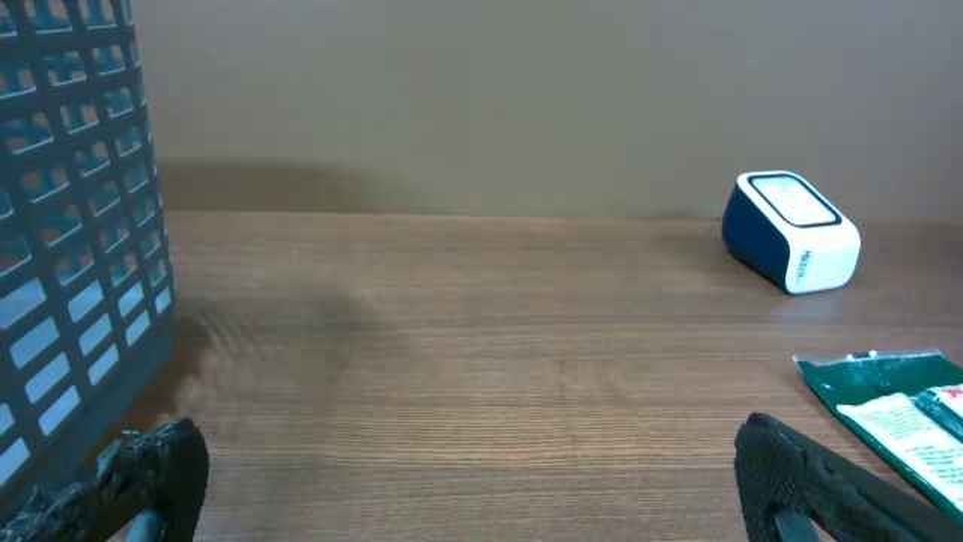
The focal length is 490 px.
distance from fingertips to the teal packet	41 cm
